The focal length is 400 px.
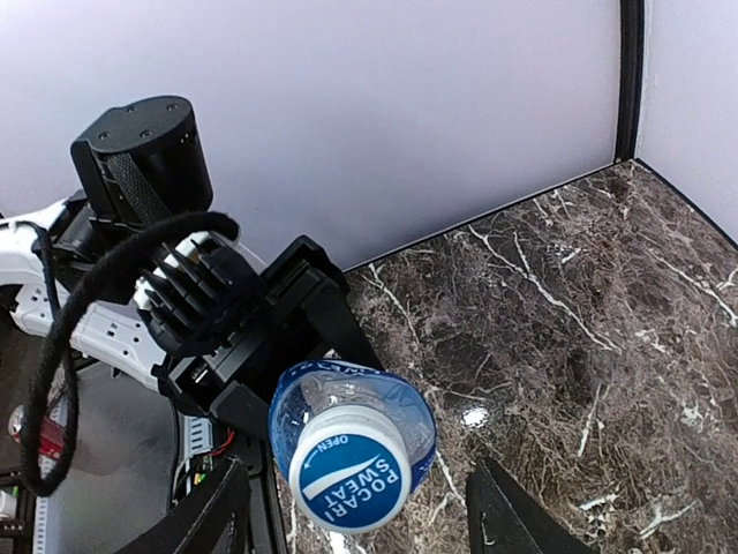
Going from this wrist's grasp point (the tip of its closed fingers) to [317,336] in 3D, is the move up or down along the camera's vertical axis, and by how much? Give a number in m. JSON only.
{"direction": "up", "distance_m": 0.024}

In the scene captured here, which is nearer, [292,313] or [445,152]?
[292,313]

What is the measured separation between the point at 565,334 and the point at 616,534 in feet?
0.777

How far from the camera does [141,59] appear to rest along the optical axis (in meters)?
0.354

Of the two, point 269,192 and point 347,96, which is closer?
point 347,96

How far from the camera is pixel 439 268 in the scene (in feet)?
1.780

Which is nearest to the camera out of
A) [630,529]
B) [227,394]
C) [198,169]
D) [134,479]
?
[227,394]

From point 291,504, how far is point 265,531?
4.4 centimetres

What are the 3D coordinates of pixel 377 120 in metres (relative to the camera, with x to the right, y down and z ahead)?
(0.025, -0.204, 0.486)

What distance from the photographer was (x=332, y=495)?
0.270 ft

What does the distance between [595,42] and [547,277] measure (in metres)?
0.385

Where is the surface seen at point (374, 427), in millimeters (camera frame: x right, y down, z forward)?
(4, 34, 87)

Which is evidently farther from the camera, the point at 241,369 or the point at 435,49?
the point at 435,49

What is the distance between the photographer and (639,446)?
1.014 feet

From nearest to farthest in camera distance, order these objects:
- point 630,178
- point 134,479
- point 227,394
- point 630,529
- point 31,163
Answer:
1. point 227,394
2. point 630,529
3. point 31,163
4. point 134,479
5. point 630,178

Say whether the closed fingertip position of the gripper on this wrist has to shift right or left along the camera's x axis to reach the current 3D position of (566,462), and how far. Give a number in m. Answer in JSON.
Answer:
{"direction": "right", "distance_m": 0.209}

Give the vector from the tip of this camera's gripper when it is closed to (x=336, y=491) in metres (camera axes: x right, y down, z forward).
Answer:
(-0.005, -0.003, -0.011)

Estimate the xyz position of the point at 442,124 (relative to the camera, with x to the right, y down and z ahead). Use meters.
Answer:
(0.116, -0.213, 0.510)

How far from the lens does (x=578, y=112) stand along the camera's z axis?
21.36 inches

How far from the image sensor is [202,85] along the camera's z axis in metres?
0.399

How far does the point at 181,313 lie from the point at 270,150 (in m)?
0.418

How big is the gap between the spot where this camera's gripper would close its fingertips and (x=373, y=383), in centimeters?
4.6

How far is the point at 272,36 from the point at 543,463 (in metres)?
0.541

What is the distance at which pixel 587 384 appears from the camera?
1.223 feet

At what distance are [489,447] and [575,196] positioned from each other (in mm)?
410

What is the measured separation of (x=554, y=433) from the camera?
13.94 inches

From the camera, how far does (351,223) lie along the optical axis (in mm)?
585
